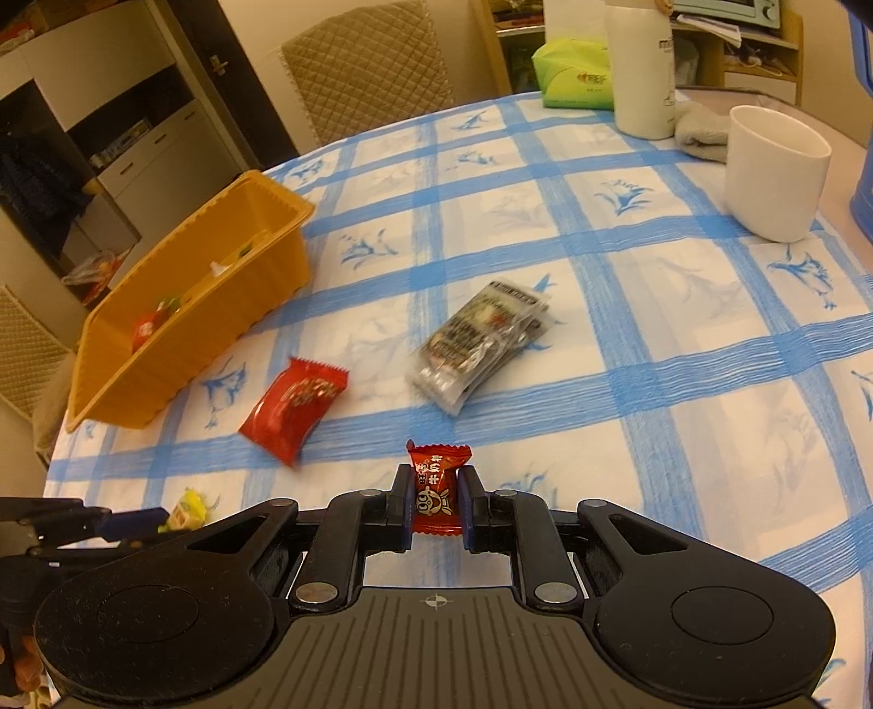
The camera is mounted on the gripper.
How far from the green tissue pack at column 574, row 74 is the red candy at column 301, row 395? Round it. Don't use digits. eighteen inches
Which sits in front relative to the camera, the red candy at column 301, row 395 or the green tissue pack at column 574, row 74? the red candy
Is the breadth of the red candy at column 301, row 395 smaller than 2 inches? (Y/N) Y
